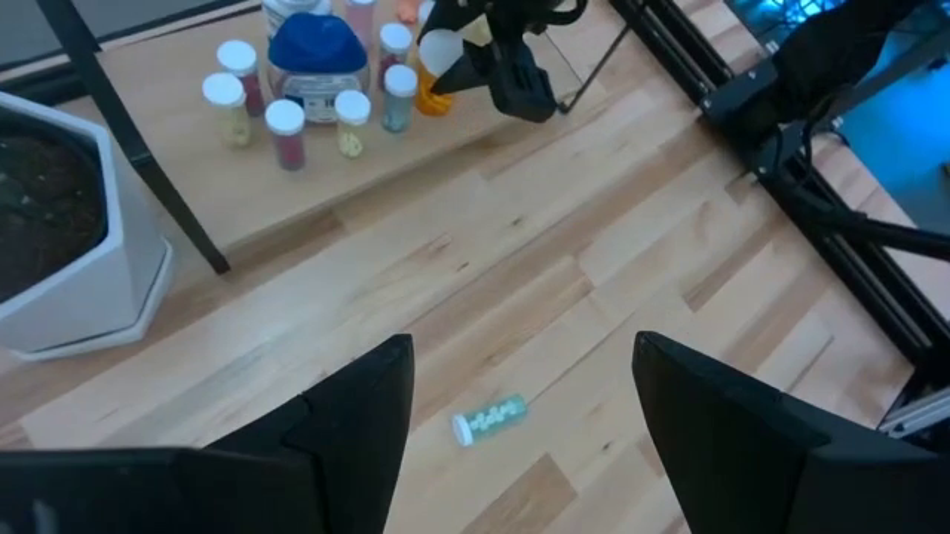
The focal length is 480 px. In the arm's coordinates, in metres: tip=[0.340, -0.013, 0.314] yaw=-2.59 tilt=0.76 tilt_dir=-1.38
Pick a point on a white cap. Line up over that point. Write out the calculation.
White cap: at (351, 104)
Spot straight below the gripper: (371, 422)
Error right in the image ≈ -0.044 m
Error up in the image ≈ 0.226 m
Image right, in the arm's axes = (cos(yaw), sin(yaw)) = (cos(-2.59), sin(-2.59)) = (-0.852, -0.524)
Image up, in the arm's axes = (-sin(yaw), cos(yaw)) = (0.524, -0.852)
Move = error right × image right + error up × image up = -0.044 × (-0.852, -0.524) + 0.226 × (0.524, -0.852) = (0.156, -0.169) m
Target = tip + move = (0.340, -0.013) + (0.156, -0.169) = (0.496, -0.182) m
Length of the move = √(0.156² + (-0.169)²) = 0.230 m
Lined up to begin with (within 0.02 m)? 0.230 ≥ 0.02, so no
